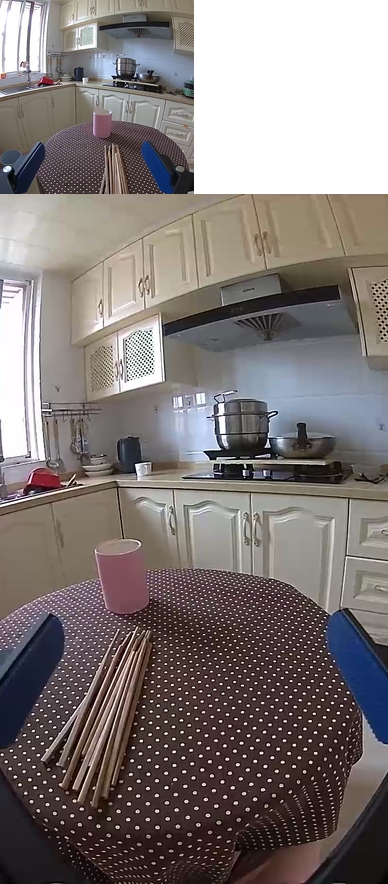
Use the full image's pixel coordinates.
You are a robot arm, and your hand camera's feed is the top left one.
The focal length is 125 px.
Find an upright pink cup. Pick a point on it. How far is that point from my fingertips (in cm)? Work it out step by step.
Where the fingertips would meet: pixel (92, 140), depth ≈ 13.1 cm
Upright pink cup: pixel (102, 123), depth ≈ 54.2 cm
Forward = object depth − fingertip depth = 54.2 − 13.1 = 41.1 cm
Right of the fingertips ≈ 4.2 cm
Down from the fingertips ≈ 3.0 cm
Straight-line distance = √(forward² + right² + down²) = √(41.1² + 4.2² + 3.0²) = 41.4 cm
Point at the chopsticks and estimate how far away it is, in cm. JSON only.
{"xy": [115, 177], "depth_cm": 33.4}
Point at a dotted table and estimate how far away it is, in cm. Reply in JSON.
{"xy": [72, 175], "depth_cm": 34.1}
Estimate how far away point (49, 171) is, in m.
0.346
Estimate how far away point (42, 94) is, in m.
1.379
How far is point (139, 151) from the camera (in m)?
0.453
